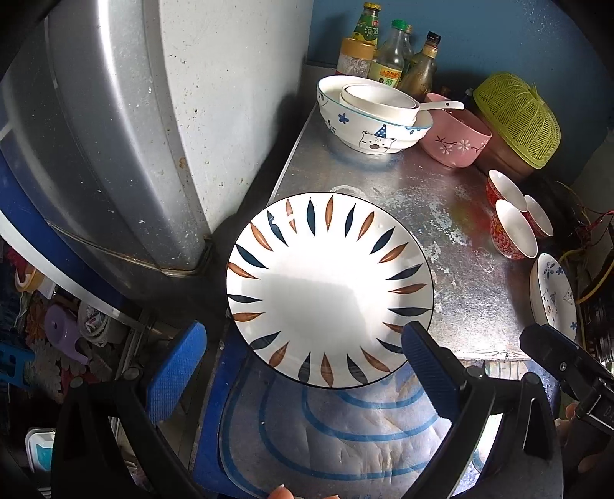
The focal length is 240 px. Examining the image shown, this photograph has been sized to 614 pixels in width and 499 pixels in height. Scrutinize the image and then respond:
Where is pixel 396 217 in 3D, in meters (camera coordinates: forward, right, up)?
(0.298, 0.120, 0.052)

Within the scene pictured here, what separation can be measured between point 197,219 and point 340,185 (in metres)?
0.193

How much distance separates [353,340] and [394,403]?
0.270ft

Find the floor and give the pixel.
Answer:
(46, 363)

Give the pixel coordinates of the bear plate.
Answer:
[553, 296]

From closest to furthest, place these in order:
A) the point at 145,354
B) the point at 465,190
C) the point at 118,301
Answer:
1. the point at 465,190
2. the point at 118,301
3. the point at 145,354

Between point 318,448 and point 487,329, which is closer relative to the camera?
point 318,448

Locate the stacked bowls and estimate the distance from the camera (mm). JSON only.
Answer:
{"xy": [368, 115], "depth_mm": 259}

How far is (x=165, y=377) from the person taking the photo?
0.066 meters

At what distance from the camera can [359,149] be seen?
13.94 inches

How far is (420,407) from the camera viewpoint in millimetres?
185

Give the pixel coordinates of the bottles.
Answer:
(392, 58)

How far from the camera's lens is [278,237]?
0.245 metres

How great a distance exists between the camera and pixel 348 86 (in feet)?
1.029

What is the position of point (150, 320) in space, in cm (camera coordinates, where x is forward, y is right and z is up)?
(89.0, -72.2, -30.1)

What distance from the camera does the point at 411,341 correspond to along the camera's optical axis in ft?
0.318

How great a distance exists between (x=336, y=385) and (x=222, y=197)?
0.240m

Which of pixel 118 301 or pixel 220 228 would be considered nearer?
pixel 220 228

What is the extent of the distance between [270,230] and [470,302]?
26.3 centimetres

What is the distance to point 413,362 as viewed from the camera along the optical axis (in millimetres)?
92

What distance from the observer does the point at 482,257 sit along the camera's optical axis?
11.23 inches
